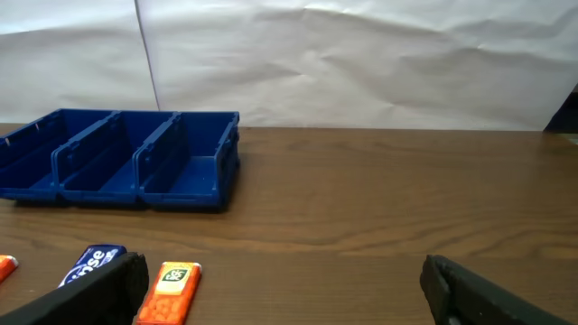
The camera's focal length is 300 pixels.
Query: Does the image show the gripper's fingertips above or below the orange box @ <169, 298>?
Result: Above.
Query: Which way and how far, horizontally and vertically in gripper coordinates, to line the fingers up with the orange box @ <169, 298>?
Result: 105 mm to the left, then 150 mm down.
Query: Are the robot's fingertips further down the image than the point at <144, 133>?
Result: Yes.
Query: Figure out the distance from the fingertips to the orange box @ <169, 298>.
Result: Roughly 207 mm.
